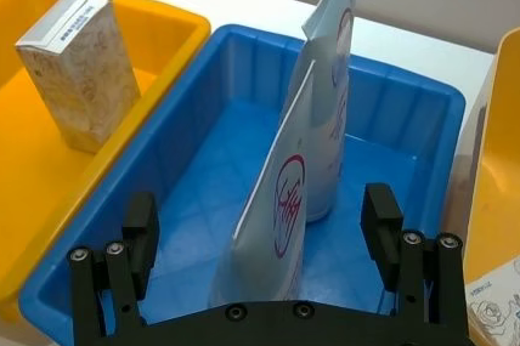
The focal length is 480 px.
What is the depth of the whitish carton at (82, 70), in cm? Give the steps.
Actual span ~ 6.4 cm
Edges: (39, 94), (127, 47)
Apparent span = sqrt((127 - 39)**2 + (94 - 47)**2) = 100 px
Distance = focal length * actual span / apparent span = 480 * 6.4 / 100 = 30.7 cm
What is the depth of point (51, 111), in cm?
31.4
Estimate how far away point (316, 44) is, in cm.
18.2
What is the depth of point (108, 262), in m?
0.147
